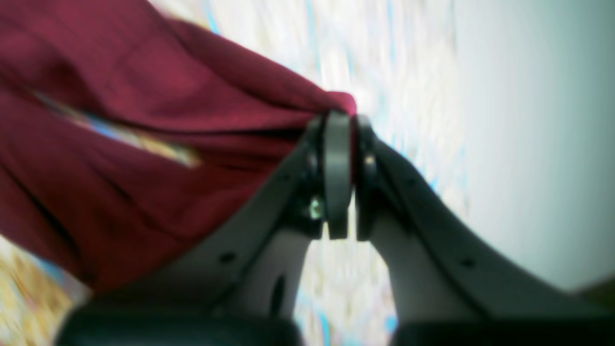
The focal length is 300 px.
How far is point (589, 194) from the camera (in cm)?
40.5
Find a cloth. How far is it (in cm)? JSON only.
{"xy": [144, 63], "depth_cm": 18.8}
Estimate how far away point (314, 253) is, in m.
0.24
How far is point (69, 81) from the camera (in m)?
0.17
